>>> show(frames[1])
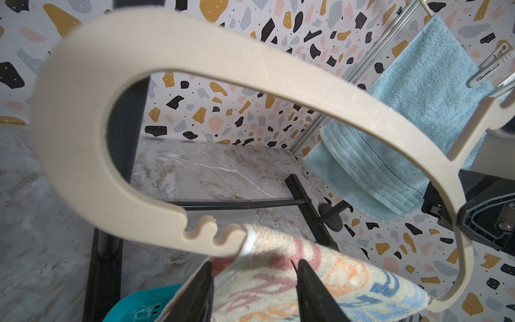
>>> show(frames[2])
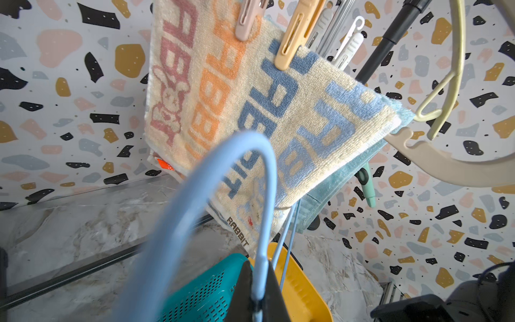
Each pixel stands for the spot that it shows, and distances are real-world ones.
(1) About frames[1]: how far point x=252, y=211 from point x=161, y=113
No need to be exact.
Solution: From point x=252, y=211 to point x=161, y=113 it is 35 cm.
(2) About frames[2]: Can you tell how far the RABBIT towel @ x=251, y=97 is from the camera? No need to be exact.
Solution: As far as I can tell, the RABBIT towel @ x=251, y=97 is 21 cm from the camera.
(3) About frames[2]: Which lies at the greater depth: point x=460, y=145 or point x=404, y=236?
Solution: Ranking point x=460, y=145 and point x=404, y=236 by depth, the farther comes out as point x=404, y=236.
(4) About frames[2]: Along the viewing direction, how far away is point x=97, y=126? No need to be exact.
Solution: From where the picture was taken, point x=97, y=126 is about 40 cm away.
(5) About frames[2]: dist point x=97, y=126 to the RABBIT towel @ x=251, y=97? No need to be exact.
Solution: Measured point to point, point x=97, y=126 and the RABBIT towel @ x=251, y=97 are 39 cm apart.
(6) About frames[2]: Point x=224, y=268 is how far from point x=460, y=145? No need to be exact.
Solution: The distance separating point x=460, y=145 and point x=224, y=268 is roughly 70 cm.
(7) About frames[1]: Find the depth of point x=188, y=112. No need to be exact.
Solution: The image puts point x=188, y=112 at a depth of 52 cm.
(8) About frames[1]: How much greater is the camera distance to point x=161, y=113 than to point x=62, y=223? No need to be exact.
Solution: Measured from the camera, point x=161, y=113 sits behind point x=62, y=223 by 20 cm.
